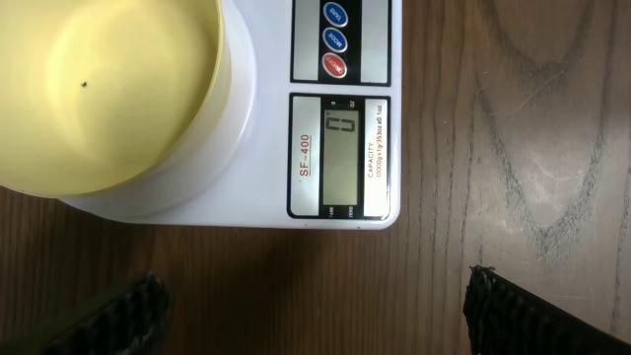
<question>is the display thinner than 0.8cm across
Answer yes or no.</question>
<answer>No.</answer>
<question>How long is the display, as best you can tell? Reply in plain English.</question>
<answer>5.1cm or so.</answer>
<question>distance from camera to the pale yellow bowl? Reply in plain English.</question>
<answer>Around 16.0cm.</answer>
